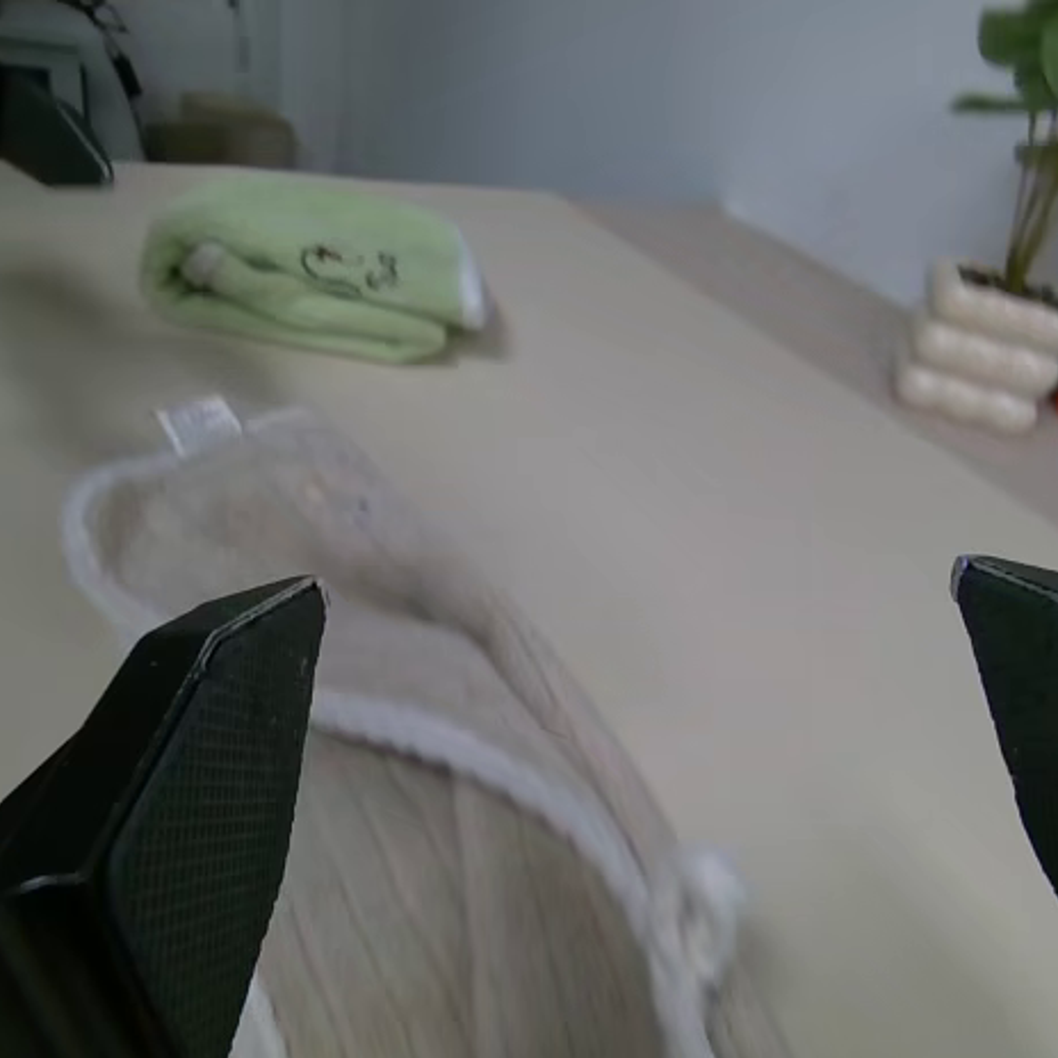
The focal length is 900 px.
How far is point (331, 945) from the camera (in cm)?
19.7
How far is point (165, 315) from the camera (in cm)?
44.7
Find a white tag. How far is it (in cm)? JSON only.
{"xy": [199, 422], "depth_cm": 32.4}
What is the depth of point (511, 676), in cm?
24.8
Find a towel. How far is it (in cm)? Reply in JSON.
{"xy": [290, 261], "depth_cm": 44.1}
